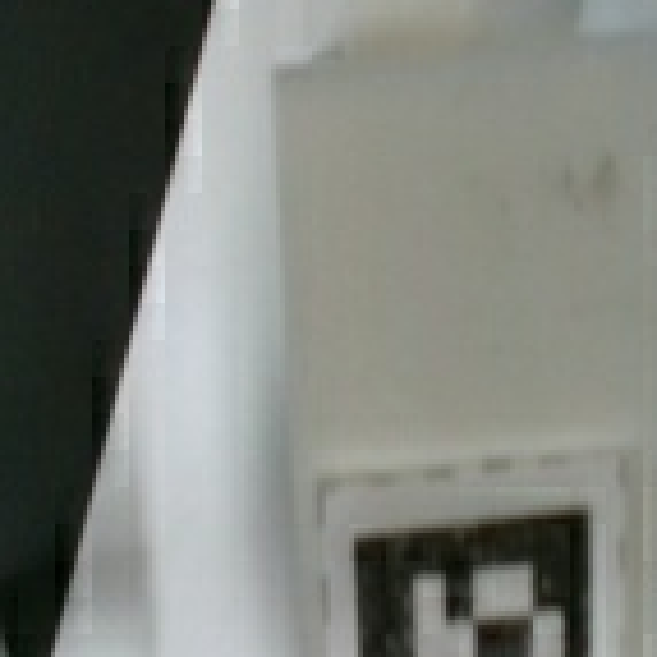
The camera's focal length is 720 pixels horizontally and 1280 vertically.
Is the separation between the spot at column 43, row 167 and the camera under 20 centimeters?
Yes
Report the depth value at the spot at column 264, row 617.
~9.3 centimeters
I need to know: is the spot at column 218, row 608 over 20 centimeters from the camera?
No
